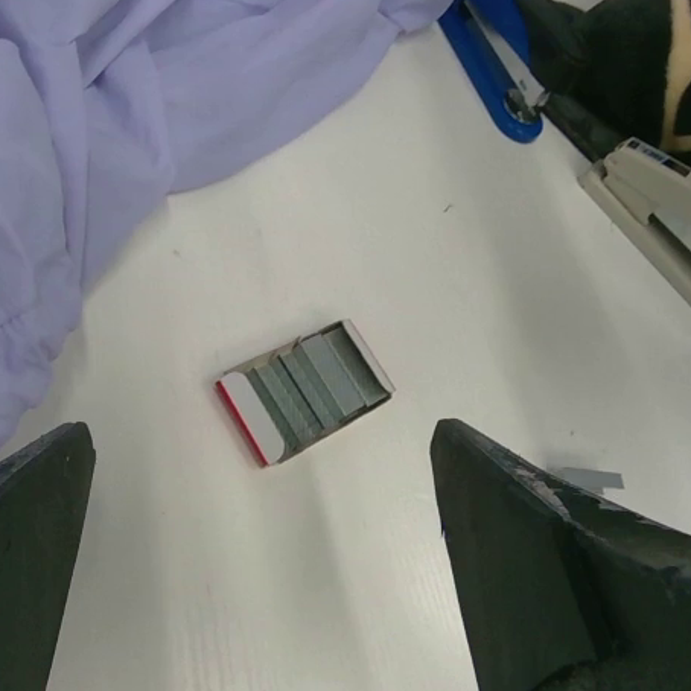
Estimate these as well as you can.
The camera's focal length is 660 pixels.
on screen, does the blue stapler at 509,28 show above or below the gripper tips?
above
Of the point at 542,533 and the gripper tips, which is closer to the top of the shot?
the gripper tips
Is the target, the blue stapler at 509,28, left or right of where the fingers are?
right
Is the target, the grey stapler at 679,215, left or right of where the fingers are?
right
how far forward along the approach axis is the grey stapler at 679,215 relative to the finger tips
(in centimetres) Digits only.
24.3
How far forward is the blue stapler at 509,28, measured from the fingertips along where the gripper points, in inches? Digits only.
13.1
